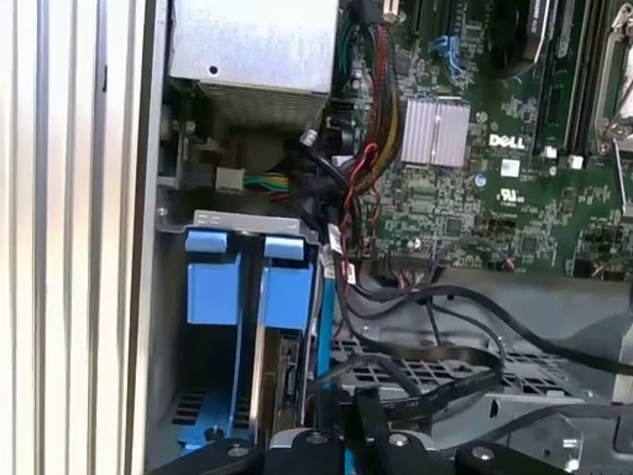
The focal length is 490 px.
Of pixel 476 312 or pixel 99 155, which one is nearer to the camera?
pixel 99 155

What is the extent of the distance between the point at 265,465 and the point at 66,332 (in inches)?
11.78

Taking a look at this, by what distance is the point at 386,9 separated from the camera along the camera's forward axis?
1.043ft

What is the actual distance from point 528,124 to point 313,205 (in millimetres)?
169

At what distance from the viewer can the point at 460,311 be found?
372 mm

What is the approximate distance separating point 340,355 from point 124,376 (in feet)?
0.536

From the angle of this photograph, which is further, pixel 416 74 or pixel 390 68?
pixel 416 74

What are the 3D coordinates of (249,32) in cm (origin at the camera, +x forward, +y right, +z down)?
(18.8, -2.6, -7.8)

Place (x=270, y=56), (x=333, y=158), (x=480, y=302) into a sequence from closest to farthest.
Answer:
(x=270, y=56)
(x=333, y=158)
(x=480, y=302)

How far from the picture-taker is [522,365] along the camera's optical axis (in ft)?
1.106

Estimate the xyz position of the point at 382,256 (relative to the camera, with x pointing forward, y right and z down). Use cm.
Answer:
(34.9, 4.7, 1.4)

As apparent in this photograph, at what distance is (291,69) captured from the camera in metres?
0.191

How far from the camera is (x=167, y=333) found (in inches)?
9.70

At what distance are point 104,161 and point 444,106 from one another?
23.8 centimetres

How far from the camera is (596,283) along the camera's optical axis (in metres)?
0.381

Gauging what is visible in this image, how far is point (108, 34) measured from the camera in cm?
33.6

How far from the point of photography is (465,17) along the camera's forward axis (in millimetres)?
337

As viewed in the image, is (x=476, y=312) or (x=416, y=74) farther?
(x=476, y=312)

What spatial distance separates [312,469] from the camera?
0.093 metres

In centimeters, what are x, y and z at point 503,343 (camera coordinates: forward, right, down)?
(37.0, 14.2, 8.0)

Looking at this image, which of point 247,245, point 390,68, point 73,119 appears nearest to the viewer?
point 247,245

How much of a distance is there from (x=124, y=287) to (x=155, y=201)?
0.612ft

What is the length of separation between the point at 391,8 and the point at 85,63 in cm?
20.9
